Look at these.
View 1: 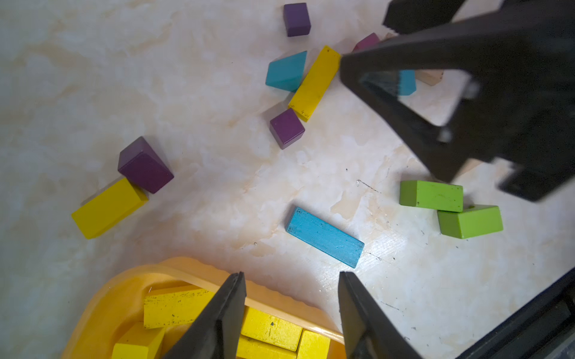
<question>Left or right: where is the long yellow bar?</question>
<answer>left</answer>
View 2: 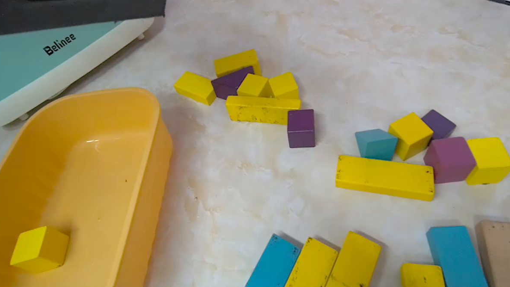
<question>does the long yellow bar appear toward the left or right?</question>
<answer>right</answer>
